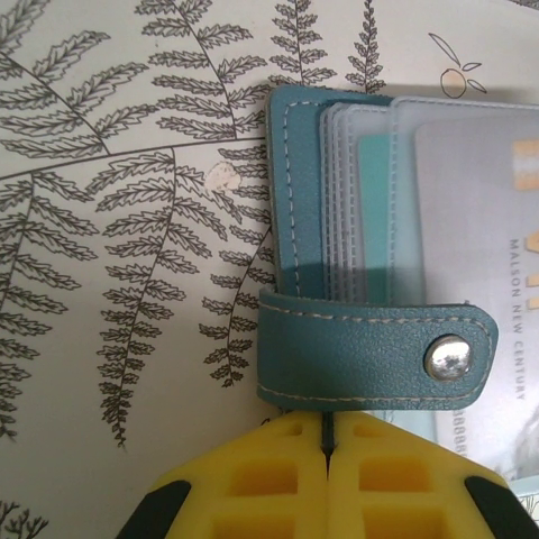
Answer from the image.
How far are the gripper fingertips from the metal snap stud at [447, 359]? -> roughly 3.1 centimetres
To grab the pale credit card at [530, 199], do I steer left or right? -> The pale credit card at [530, 199]? right.
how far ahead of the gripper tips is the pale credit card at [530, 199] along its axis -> The pale credit card at [530, 199]: 2.4 centimetres.
